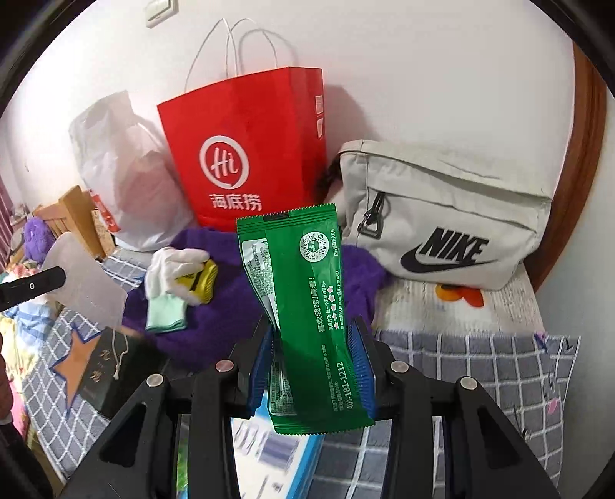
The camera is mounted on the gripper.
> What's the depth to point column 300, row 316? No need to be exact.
Approximately 11 centimetres.
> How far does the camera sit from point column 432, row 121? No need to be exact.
29 centimetres from the camera.
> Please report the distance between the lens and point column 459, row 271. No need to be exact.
Depth: 28 centimetres.
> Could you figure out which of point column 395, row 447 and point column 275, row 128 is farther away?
Point column 275, row 128 is further.
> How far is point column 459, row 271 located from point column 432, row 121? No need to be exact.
They're about 23 centimetres apart.
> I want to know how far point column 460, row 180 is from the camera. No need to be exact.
24 centimetres or so.
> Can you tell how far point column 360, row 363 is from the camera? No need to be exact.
The depth is 9 centimetres.
